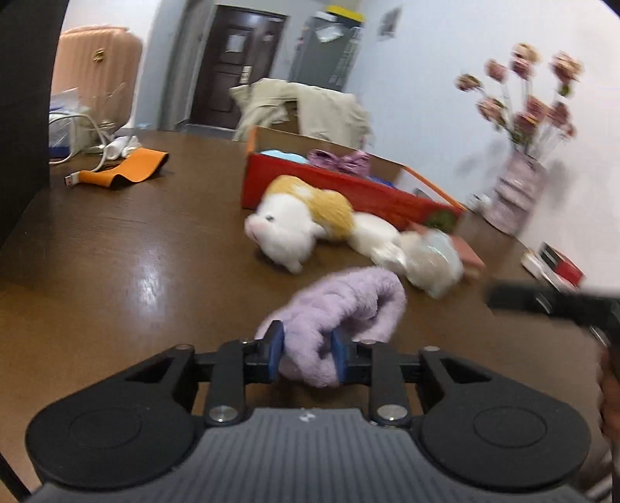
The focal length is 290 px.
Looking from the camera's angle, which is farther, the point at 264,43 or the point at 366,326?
the point at 264,43

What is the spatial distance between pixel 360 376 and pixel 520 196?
810mm

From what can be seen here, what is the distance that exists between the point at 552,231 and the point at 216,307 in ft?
2.81

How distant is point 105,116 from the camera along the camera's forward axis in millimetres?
386

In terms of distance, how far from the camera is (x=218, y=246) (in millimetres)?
262

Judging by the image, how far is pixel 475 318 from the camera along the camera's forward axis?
0.28 m

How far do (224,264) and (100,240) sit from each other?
0.408 feet

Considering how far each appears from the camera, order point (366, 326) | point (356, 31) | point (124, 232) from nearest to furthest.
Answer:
point (366, 326) < point (124, 232) < point (356, 31)

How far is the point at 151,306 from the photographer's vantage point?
7.06 inches

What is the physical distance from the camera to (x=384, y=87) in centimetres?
175.7

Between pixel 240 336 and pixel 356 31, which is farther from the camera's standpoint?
pixel 356 31

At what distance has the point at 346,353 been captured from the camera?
0.341 feet

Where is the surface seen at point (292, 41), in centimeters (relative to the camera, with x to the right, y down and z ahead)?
(-25.8, -332.2, 352.6)

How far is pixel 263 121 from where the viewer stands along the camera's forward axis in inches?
41.08

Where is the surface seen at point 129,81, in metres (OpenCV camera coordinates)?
(-0.365, -0.359, 0.421)

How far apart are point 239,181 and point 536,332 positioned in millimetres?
479

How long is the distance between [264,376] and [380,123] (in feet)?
6.59

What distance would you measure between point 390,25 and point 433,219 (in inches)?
88.96

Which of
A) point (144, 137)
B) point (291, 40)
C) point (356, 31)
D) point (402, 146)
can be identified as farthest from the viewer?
point (291, 40)

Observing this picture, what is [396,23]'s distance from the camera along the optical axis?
1578 mm

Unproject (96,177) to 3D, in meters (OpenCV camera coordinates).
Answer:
(-0.267, -0.102, 0.282)

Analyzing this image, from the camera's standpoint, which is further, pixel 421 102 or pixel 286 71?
pixel 286 71

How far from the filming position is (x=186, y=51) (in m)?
2.90
